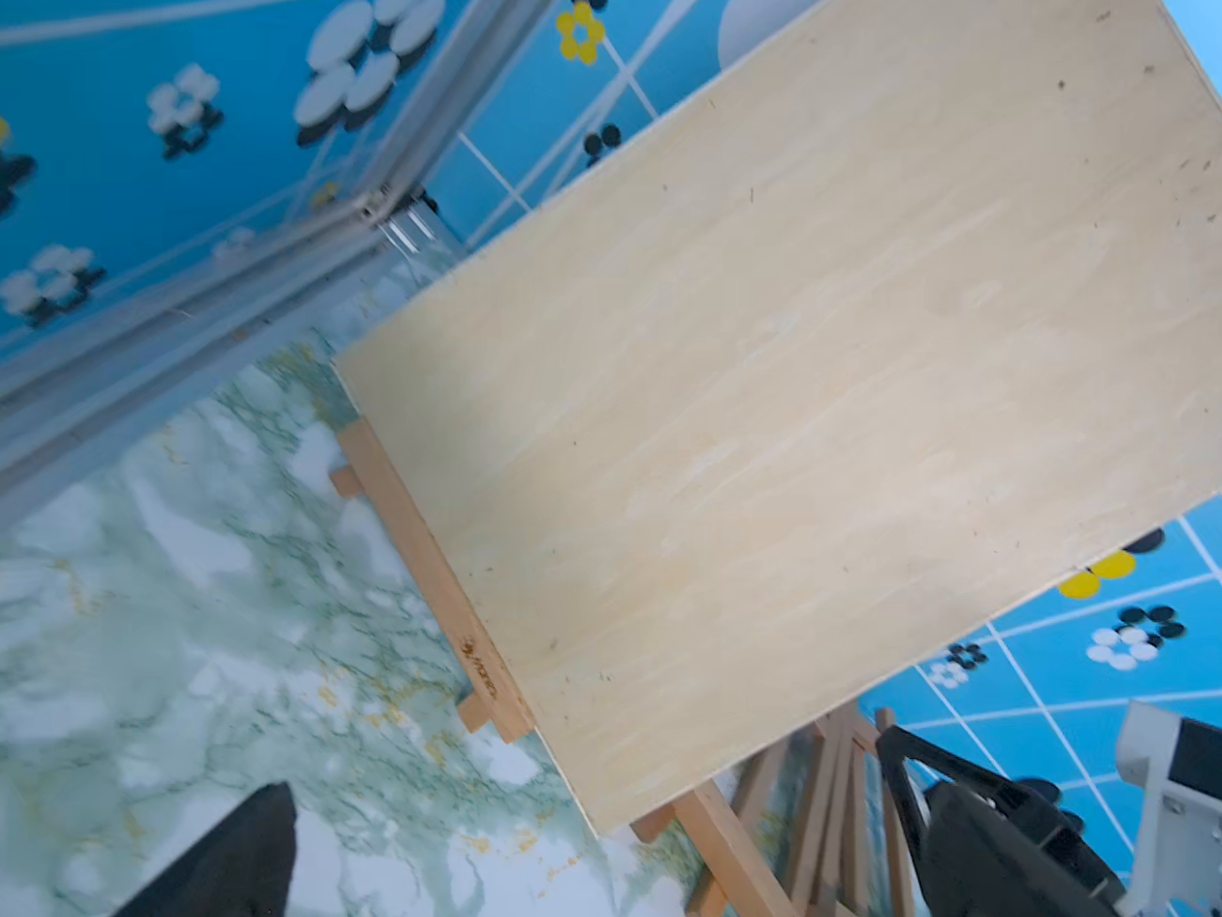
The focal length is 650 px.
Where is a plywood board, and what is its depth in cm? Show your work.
Pixel: (931, 311)
Opposite edges: (702, 91), (996, 614)
Span in the image = √((996 − 702)² + (614 − 91)²) = 600 px
Real span ≈ 28.3 cm
Depth = focal length × real span ÷ span in the image = 650 × 28.3 ÷ 600 = 30.7 cm
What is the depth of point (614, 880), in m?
0.44
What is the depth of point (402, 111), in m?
0.50
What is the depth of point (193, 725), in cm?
31.4
